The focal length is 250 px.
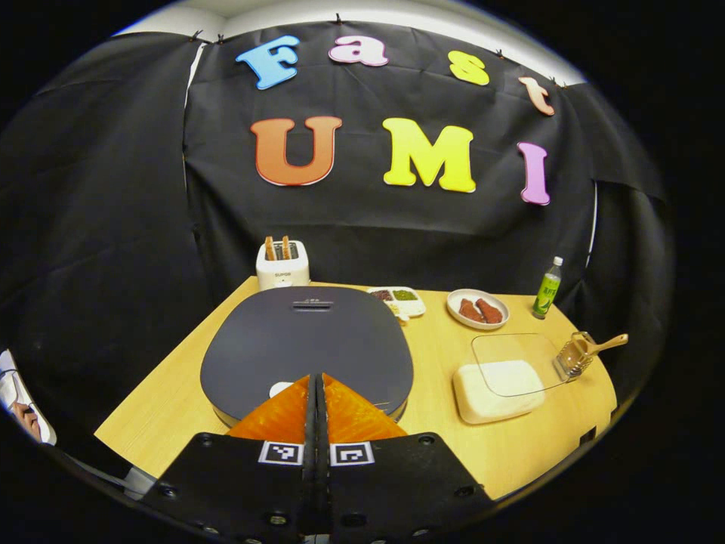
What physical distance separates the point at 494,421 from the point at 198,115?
1291 millimetres

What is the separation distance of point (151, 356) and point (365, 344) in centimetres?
93.2

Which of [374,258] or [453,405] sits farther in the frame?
[374,258]

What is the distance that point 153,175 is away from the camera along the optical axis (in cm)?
50.9

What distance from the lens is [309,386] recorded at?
12.4cm

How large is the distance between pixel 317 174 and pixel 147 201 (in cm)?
60.2

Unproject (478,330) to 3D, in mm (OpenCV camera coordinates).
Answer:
(310, 170, 565)

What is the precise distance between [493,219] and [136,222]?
4.199 feet

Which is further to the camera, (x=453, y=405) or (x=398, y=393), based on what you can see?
(x=453, y=405)

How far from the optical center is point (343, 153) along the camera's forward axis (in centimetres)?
73.2

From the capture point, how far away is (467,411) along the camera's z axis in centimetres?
29.0

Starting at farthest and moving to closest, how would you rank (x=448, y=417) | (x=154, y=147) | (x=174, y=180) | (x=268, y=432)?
(x=174, y=180) > (x=154, y=147) > (x=448, y=417) > (x=268, y=432)

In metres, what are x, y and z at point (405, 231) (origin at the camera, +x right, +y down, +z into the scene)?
(0.156, -0.164, 0.848)

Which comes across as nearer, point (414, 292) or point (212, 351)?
point (212, 351)

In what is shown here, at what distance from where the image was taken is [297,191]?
75.9 centimetres

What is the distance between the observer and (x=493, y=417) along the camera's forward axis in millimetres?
267

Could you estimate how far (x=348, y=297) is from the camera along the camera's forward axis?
29.3cm

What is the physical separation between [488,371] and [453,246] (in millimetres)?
613

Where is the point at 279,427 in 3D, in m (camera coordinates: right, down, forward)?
(-0.031, 0.075, 0.077)

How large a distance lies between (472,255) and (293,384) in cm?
91.6

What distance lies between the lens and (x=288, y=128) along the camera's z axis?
0.664m

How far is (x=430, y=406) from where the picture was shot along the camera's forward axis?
33.6cm

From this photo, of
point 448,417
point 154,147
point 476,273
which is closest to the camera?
point 448,417
